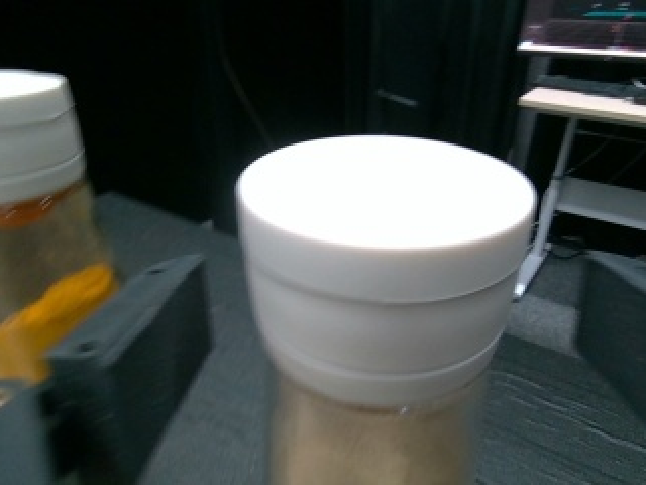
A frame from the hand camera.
camera range to the point at (x=225, y=136) = 1.37 m.
the point at (x=580, y=95) camera depth = 1.73 m.
camera distance the point at (x=517, y=91) minus the point at (x=281, y=106) = 0.75 m.
the point at (x=219, y=158) depth estimate = 1.39 m.
the point at (x=225, y=136) / the point at (x=219, y=158) distance = 0.07 m.
